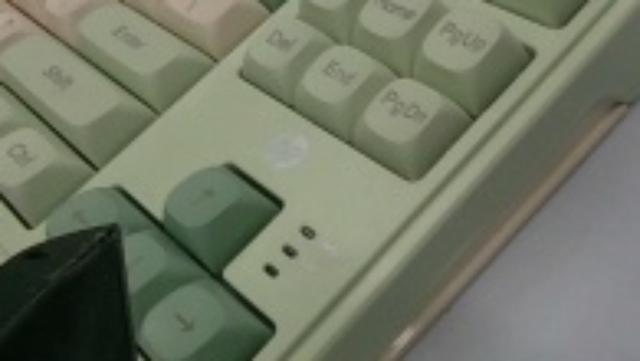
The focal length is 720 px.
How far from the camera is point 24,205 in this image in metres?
0.163

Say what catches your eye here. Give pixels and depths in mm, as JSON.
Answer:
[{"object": "keyboard", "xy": [251, 54], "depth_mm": 165}]

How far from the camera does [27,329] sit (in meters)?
0.073

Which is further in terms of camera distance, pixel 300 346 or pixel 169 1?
pixel 169 1

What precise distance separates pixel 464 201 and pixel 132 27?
9.9 cm

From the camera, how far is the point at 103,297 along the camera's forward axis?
8.7cm

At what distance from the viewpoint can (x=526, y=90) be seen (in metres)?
0.139

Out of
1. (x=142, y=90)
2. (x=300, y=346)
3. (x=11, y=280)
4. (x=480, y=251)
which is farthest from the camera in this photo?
(x=142, y=90)

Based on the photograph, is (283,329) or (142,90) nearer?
(283,329)

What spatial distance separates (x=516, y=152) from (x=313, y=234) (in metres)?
0.043

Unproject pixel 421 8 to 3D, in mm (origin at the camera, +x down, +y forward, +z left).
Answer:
(-36, 150, -22)

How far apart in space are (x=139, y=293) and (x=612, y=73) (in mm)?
107

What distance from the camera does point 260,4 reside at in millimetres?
179

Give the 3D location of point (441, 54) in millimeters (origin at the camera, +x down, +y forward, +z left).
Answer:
(-25, 142, -25)

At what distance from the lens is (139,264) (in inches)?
5.45

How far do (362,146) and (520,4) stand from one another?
0.152ft

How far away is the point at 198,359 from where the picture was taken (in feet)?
0.405

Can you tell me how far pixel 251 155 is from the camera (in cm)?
15.4
